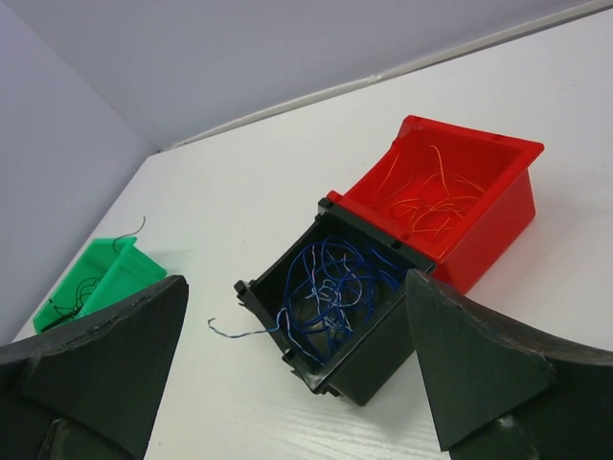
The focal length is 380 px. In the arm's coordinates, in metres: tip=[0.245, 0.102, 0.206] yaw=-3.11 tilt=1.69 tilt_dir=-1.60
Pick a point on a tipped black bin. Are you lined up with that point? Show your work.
Tipped black bin: at (374, 356)
Where the gripper would land if lowered straight down: (436, 436)
Gap right in the picture ≈ -0.021 m
Gap up in the picture ≈ 0.044 m
Picture right, in the arm's axes = (cos(yaw), sin(yaw)) = (cos(-3.11), sin(-3.11)) = (-1.000, -0.032)
Picture up, in the arm's axes = (-sin(yaw), cos(yaw)) = (0.032, -1.000)
Move = gap right × picture right + gap up × picture up = -0.021 × (-1.000, -0.032) + 0.044 × (0.032, -1.000) = (0.022, -0.043) m
Target = tip + move = (0.245, 0.102) + (0.022, -0.043) = (0.267, 0.059) m
Length of the move = √(0.022² + (-0.043)²) = 0.048 m
Lined up (within 0.02 m)? 0.048 ≥ 0.02, so no
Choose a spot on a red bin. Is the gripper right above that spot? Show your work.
Red bin: at (490, 240)
Where the gripper would land if lowered straight down: (436, 436)
Gap right in the picture ≈ 0.086 m
Gap up in the picture ≈ 0.117 m
Picture right, in the arm's axes = (cos(yaw), sin(yaw)) = (cos(-3.11), sin(-3.11)) = (-1.000, -0.032)
Picture up, in the arm's axes = (-sin(yaw), cos(yaw)) = (0.032, -1.000)
Move = gap right × picture right + gap up × picture up = 0.086 × (-1.000, -0.032) + 0.117 × (0.032, -1.000) = (-0.082, -0.120) m
Target = tip + move = (0.245, 0.102) + (-0.082, -0.120) = (0.163, -0.018) m
Length of the move = √((-0.082)² + (-0.120)²) = 0.145 m
Lined up (within 0.02 m)? 0.145 ≥ 0.02, so no
